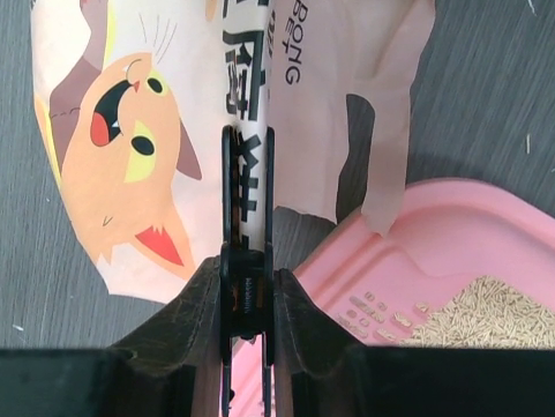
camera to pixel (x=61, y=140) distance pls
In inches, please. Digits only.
8.1
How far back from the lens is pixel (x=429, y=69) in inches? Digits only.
11.4
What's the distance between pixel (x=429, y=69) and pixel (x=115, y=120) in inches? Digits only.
7.8
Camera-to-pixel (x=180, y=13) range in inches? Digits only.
6.7
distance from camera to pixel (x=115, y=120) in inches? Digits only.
7.6
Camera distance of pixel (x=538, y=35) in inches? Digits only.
11.3
